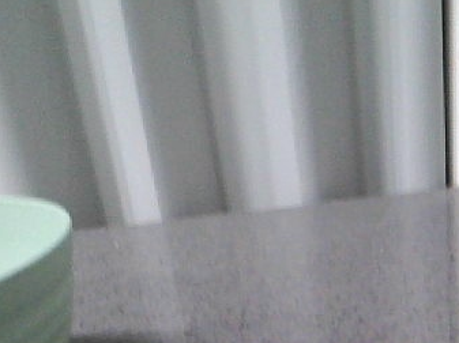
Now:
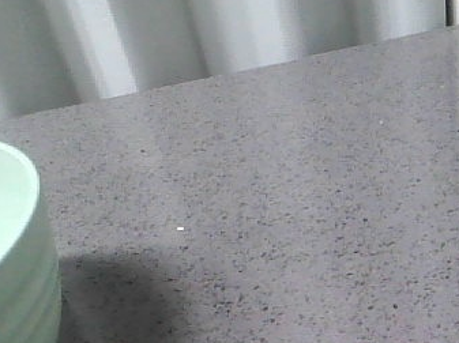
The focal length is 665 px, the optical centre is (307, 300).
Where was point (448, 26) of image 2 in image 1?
[447, 187]
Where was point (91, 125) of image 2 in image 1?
[117, 242]
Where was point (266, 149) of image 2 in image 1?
[274, 264]
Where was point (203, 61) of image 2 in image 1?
[225, 200]
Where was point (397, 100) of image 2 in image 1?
[397, 235]
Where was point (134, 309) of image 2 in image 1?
out of view
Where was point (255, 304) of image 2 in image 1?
out of view
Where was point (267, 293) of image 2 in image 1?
out of view
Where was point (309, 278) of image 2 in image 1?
out of view
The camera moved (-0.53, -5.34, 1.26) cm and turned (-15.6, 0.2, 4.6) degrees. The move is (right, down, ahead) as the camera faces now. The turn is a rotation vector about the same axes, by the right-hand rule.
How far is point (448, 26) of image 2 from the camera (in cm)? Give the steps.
Same point in image 1: (447, 187)
Lens distortion: small
Without the rotation = (447, 187) rotated by (15.6, -0.2, -4.6) degrees = (439, -26)
Shift in y = -26 - 26 = -52 px
Pixels from centre = -26 - 300 = -326 px
Depth = (focal length × move down - pixels from centre × move ahead) / shift = (665 × (-5.34) - (-326) × 1.26) / (-52) = (-3551.1 - (-410.76)) / (-52) = -3140.34 / (-52) = 60.4 cm
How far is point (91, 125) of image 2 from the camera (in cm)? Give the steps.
Same point in image 1: (117, 242)
Lens distortion: small
Without the rotation = (117, 242) rotated by (15.6, -0.2, -4.6) degrees = (91, 67)
Shift in y = 67 - 125 = -58 px
Pixels from centre = 67 - 300 = -233 px
Depth = (focal length × move down - pixels from centre × move ahead) / shift = (665 × (-5.34) - (-233) × 1.26) / (-58) = (-3551.1 - (-293.58)) / (-58) = -3257.52 / (-58) = 56.2 cm
